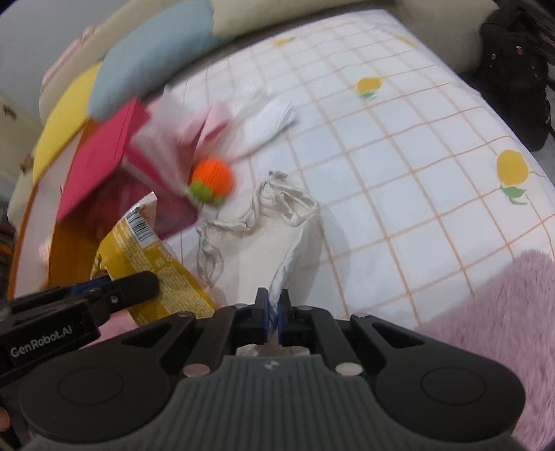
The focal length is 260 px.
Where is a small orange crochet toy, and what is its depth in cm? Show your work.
Pixel: (211, 185)
Edges: (201, 201), (222, 160)
Span in the image = sqrt((222 - 201)^2 + (201 - 160)^2) = 46 px
Real span: about 4.6 cm
Distance from the camera = focal length * real span / span in the image = 260 * 4.6 / 46 = 26.0 cm
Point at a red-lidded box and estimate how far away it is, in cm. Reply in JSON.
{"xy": [108, 177], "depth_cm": 18.8}
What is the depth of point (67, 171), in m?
0.369
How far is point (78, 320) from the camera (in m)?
0.085
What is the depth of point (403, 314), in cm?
16.5
